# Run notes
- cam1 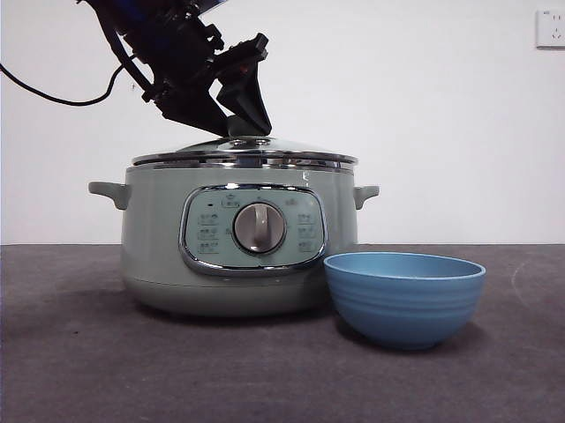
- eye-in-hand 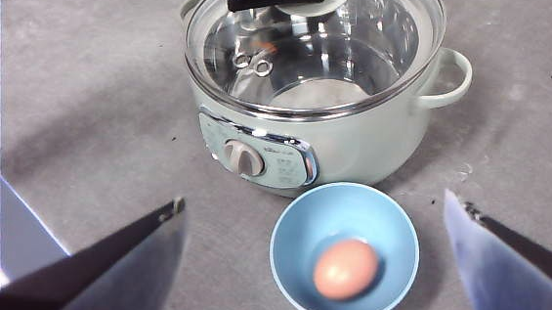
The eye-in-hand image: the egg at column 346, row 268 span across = 2.3 inches
